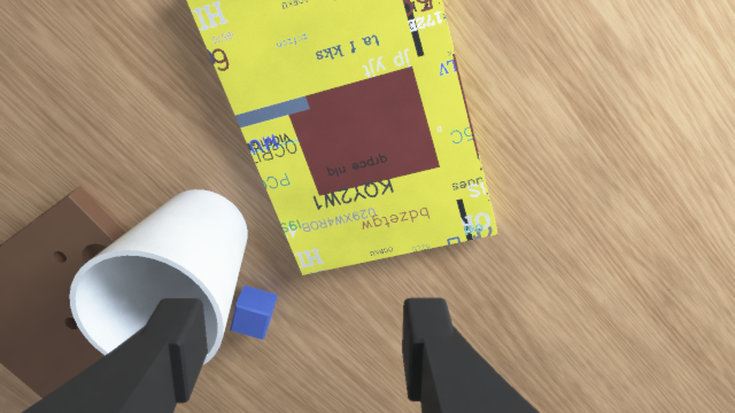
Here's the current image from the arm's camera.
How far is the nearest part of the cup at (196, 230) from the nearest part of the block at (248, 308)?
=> 1.6 centimetres
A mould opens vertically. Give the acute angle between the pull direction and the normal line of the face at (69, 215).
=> 0 degrees
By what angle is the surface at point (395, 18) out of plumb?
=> 90 degrees
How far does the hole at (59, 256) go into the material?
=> 0.5 centimetres
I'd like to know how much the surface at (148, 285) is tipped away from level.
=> 82 degrees
